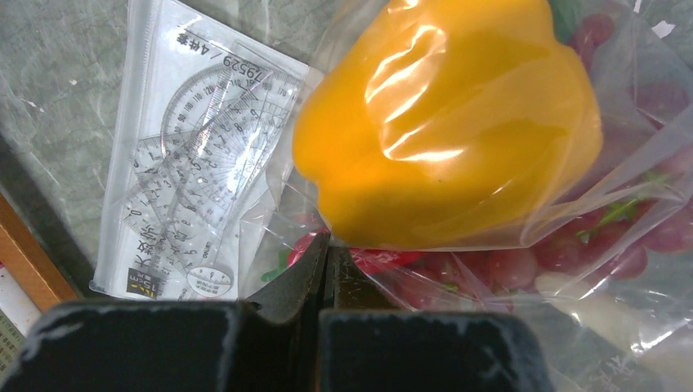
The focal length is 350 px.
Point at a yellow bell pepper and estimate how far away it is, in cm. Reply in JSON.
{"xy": [449, 134], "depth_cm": 9.0}
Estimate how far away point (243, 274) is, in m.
0.20
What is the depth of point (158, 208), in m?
0.18
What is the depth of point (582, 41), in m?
0.12
